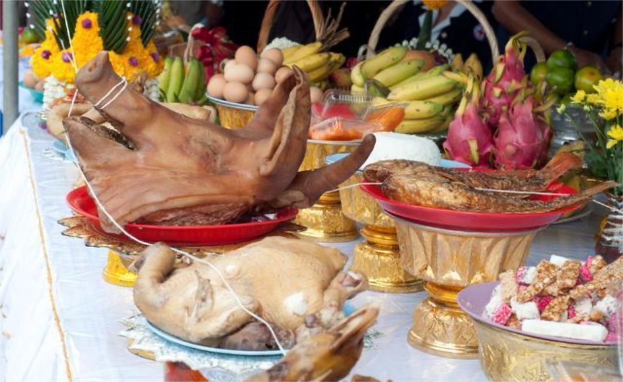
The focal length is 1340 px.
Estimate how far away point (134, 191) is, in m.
1.63
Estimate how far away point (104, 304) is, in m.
1.72
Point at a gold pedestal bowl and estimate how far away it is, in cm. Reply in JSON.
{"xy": [525, 346], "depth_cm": 144.6}
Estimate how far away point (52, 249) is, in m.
1.95
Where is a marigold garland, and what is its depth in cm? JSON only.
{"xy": [92, 48], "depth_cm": 266.7}
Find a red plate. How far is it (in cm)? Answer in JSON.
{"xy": [182, 233], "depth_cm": 164.4}
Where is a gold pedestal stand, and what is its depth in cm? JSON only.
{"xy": [134, 250], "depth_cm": 162.8}
